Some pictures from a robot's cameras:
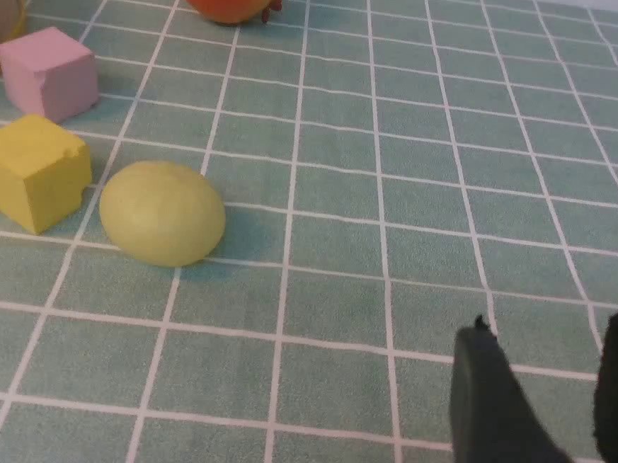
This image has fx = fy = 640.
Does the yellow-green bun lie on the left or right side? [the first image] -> Left
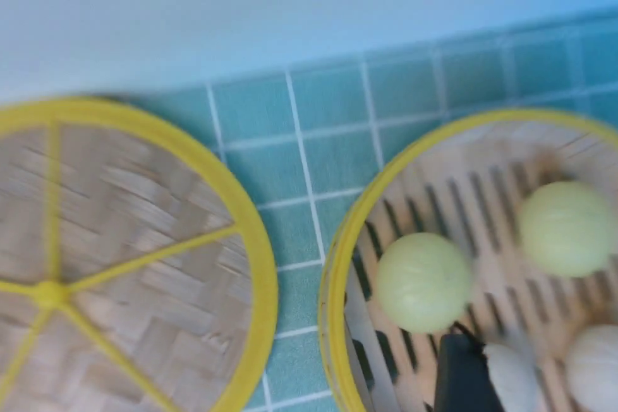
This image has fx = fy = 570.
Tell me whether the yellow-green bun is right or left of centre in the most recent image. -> Right
